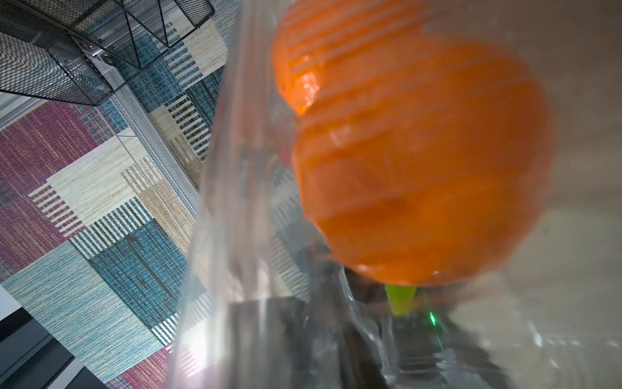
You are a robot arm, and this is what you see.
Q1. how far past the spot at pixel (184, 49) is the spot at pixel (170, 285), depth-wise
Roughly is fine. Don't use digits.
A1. Eleven centimetres

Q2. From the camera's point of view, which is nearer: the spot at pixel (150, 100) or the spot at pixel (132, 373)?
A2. The spot at pixel (150, 100)

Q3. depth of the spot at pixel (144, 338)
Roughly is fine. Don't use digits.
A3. Sixty-six centimetres

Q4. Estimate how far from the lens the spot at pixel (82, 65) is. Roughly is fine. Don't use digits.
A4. Forty-two centimetres

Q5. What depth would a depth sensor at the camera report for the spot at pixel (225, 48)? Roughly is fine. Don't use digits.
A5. Fifty-five centimetres

